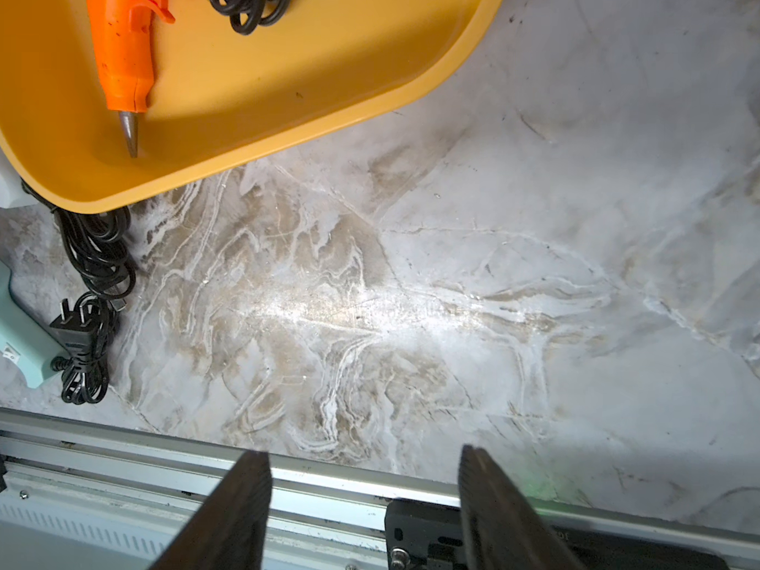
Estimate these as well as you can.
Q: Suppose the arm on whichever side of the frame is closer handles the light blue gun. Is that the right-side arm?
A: No
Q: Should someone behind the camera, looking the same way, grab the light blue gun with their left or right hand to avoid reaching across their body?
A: Left
